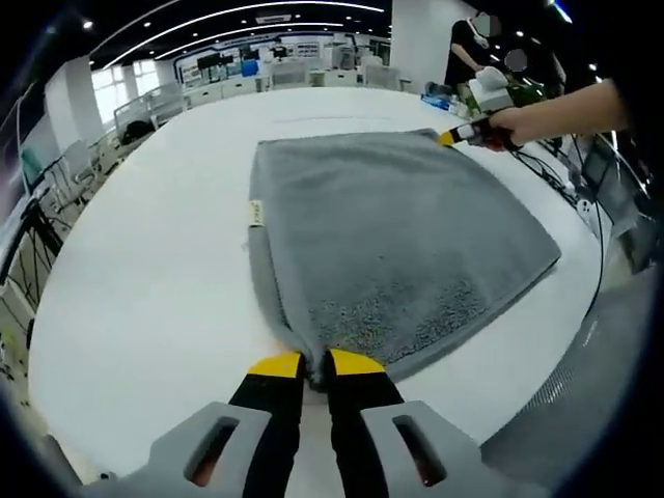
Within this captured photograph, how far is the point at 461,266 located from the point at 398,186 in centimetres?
11.3

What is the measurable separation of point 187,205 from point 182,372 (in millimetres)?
189

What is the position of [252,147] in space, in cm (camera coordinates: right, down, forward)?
(-11.9, -17.1, 31.6)

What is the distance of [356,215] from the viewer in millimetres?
191

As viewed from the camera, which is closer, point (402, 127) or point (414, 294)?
point (414, 294)

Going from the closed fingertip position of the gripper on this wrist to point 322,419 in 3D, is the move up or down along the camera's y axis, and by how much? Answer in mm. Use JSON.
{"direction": "down", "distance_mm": 43}

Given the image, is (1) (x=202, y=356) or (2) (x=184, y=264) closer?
(1) (x=202, y=356)

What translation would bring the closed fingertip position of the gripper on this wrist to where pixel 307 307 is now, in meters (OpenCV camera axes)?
(-0.009, -0.016, 0.011)

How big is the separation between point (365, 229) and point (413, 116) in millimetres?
534

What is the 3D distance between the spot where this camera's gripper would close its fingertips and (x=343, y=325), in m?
0.016

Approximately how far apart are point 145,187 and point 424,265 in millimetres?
406

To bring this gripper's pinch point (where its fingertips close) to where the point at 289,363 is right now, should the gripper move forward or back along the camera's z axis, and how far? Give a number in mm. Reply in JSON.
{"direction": "back", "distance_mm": 33}

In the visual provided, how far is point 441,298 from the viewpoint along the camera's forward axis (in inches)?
5.44

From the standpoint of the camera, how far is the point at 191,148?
13.61 inches

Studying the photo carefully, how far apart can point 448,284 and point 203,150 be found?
1.381 feet

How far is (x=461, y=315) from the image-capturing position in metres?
0.129

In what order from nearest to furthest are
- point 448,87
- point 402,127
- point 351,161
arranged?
point 351,161 < point 402,127 < point 448,87

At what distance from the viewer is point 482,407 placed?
9.1 cm

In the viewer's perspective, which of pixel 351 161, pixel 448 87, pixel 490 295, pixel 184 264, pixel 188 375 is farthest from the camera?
pixel 448 87

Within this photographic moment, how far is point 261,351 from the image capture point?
0.406 ft

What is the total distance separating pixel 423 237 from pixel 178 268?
21.5cm

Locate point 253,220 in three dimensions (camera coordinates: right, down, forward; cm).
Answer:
(-6.7, -3.0, 19.7)

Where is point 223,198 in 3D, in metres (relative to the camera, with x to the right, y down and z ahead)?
(-0.115, -0.061, 0.225)

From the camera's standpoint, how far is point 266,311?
140mm

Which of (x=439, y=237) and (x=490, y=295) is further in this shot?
(x=439, y=237)

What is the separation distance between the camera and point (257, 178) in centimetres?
24.5

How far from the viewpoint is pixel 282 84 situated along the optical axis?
6.599ft
